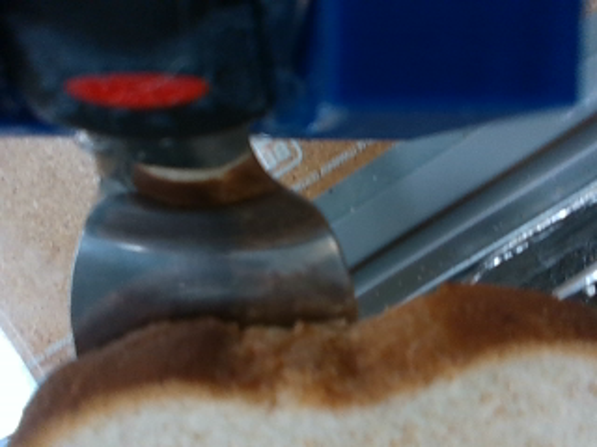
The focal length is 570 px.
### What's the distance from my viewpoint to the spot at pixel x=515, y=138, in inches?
roughly 6 inches

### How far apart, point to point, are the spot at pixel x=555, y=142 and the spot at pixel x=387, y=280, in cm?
roughly 6 centimetres

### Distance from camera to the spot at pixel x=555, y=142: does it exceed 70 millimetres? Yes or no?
yes

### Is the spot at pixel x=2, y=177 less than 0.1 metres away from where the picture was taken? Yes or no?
no

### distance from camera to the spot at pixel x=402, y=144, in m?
roughly 0.17 metres

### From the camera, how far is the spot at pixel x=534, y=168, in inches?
roughly 6 inches

